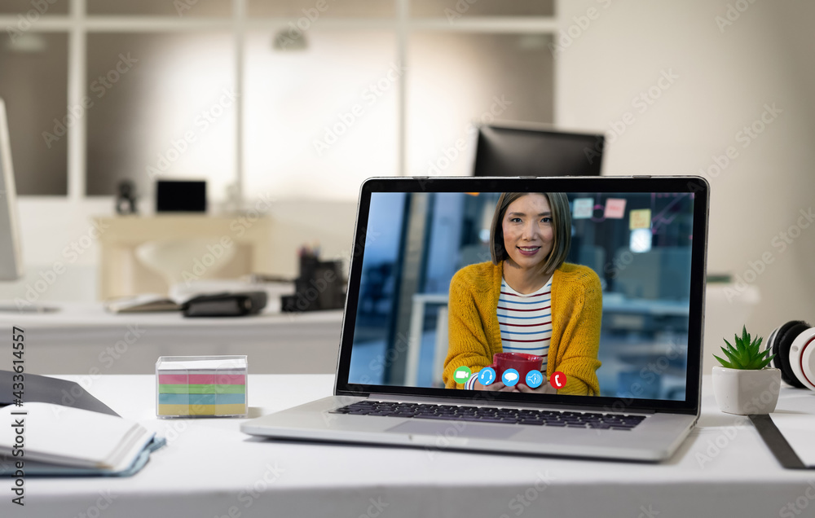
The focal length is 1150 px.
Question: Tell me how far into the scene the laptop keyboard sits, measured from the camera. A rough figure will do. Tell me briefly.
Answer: Maybe 41 inches.

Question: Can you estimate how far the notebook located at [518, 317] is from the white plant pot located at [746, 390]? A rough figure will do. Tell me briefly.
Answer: Roughly 9 inches.

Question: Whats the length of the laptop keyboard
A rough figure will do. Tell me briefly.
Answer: Looks like 11 inches.

